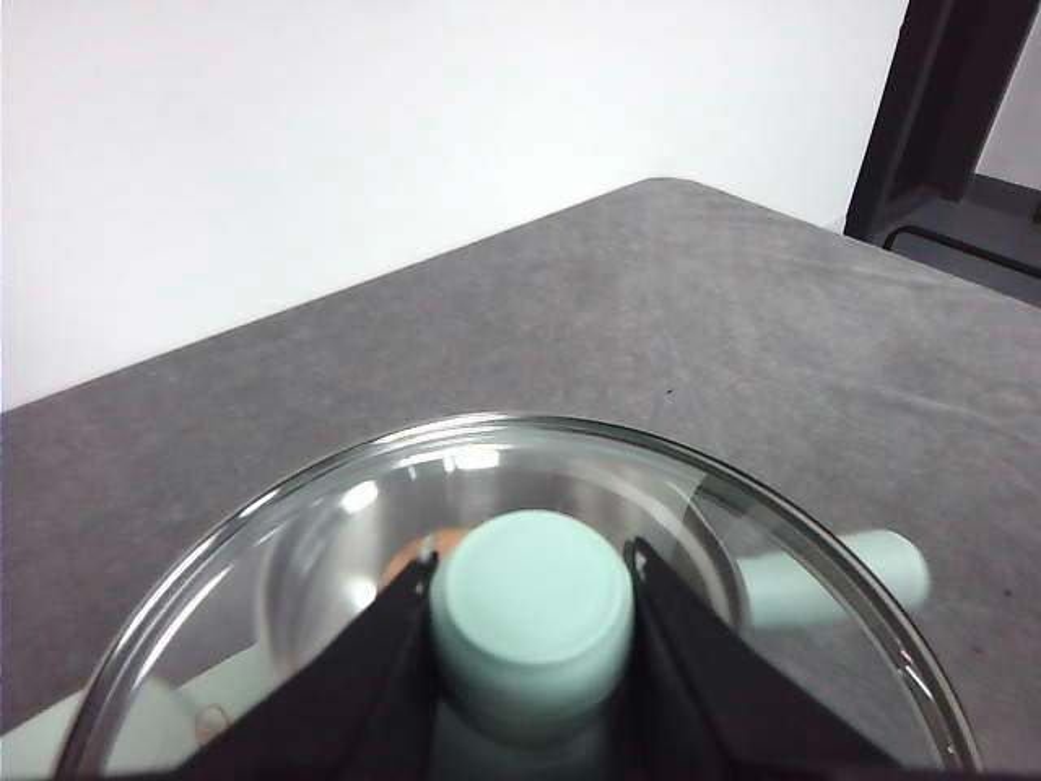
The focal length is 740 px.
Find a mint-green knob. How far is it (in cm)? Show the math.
Location: (532, 593)
Edges: (531, 511), (531, 741)
Apparent size = 741 - 511 = 230 px
Physical size: about 3.3 cm
Distance = focal length * physical size / apparent size = 740 * 3.3 / 230 = 10.6 cm
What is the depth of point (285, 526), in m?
0.173
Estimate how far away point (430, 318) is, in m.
0.631
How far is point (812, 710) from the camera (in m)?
0.074
